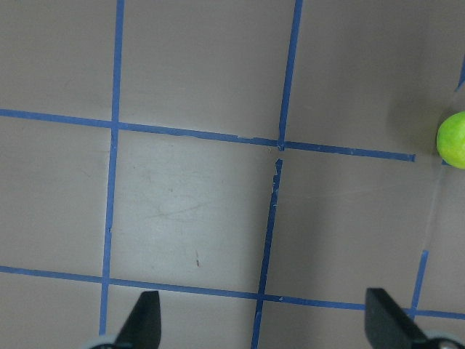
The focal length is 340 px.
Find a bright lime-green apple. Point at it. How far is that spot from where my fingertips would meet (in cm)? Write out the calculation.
Where the fingertips would meet: pixel (260, 296), depth: about 16.0 cm
Bright lime-green apple: pixel (451, 134), depth: about 43.9 cm
Ahead = object depth - fingertip depth = 43.9 - 16.0 = 27.9 cm
Right of the fingertips: about 27.1 cm
Down from the fingertips: about -11.1 cm
Distance = sqrt(ahead^2 + right^2 + down^2) = sqrt(27.9^2 + 27.1^2 + (-11.1)^2) = 40.4 cm
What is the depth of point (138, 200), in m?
0.499
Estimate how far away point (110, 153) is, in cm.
48.8
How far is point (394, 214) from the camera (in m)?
0.503
